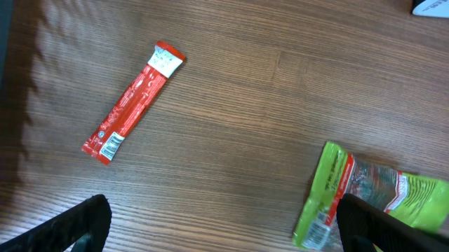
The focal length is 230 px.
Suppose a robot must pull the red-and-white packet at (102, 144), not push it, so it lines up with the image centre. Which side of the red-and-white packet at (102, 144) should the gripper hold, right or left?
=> right
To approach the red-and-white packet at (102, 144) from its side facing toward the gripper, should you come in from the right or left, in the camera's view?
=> right
